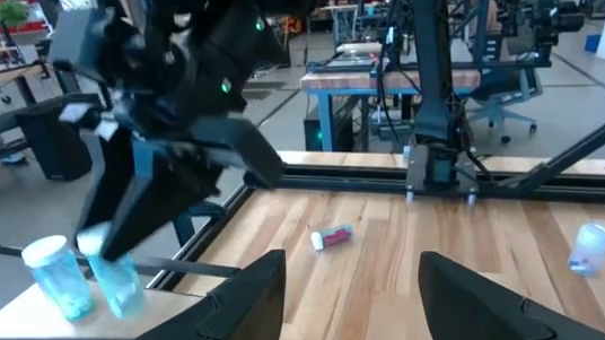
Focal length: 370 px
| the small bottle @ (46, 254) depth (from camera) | 24.9 cm |
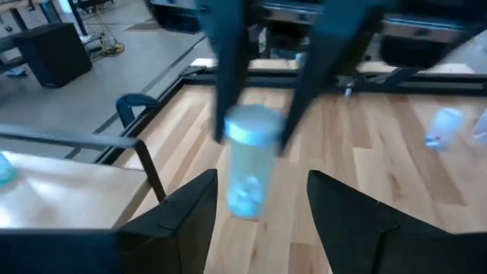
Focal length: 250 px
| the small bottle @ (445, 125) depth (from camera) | 38.0 cm |
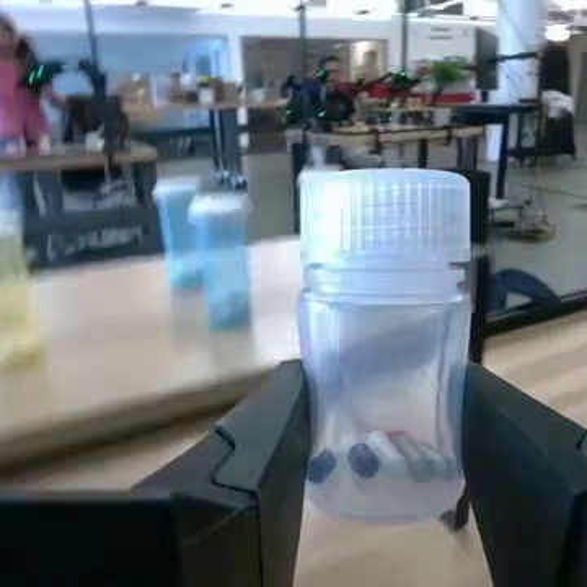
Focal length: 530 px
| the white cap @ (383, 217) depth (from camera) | 9.1 cm |
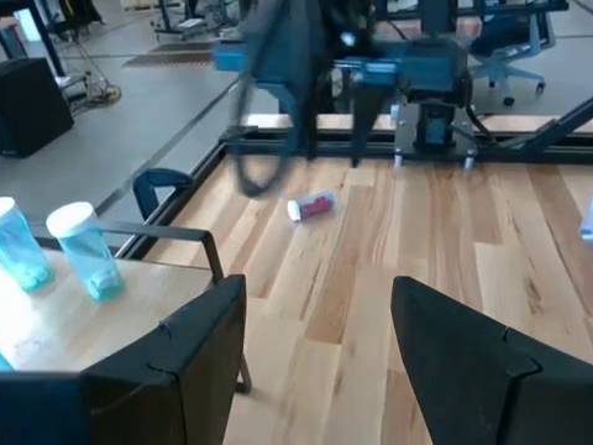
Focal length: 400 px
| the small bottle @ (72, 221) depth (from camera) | 23.2 cm |
